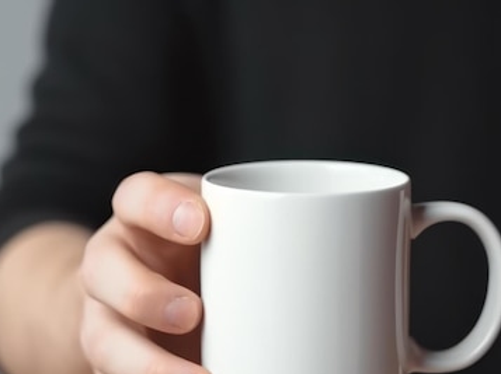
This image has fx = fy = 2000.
From where this photo was taken, how far away is the mug handle at [491, 297]? Roughly is fine.
About 79 centimetres.
Is it the mug rim at [326, 165] or pixel [357, 30] that's closer to the camera?
The mug rim at [326, 165].
From the camera's point of view, is the white ceramic mug at [324, 294] or pixel [134, 115] farther away?
Pixel [134, 115].
Has pixel [261, 52] got more than 80 centimetres of space between it and the camera?
Yep.
what depth is pixel [84, 42] at
Roughly is fine.
About 104 centimetres.
Give an estimate of the distance between the mug handle at [491, 297] and the mug rim at [326, 165]. Roughly is fine.
About 9 centimetres.
